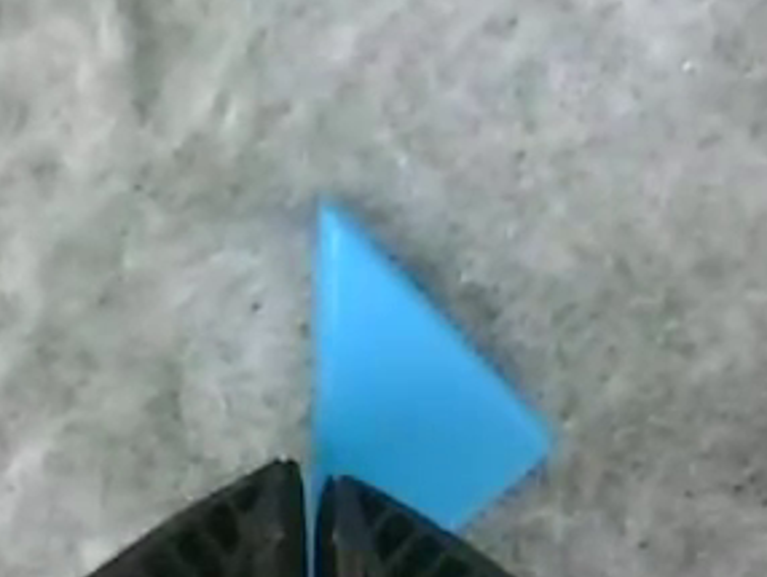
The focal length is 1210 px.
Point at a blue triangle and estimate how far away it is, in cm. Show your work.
Pixel: (419, 420)
Edge pixels: (315, 442), (446, 319)
Apparent span = sqrt((446 - 315)**2 + (442 - 319)**2) = 180 px
True span ~ 1.9 cm
Distance from the camera = focal length * true span / apparent span = 1210 * 1.9 / 180 = 12.8 cm
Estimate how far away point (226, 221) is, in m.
0.121
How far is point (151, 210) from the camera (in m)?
0.120
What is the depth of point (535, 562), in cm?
13.6
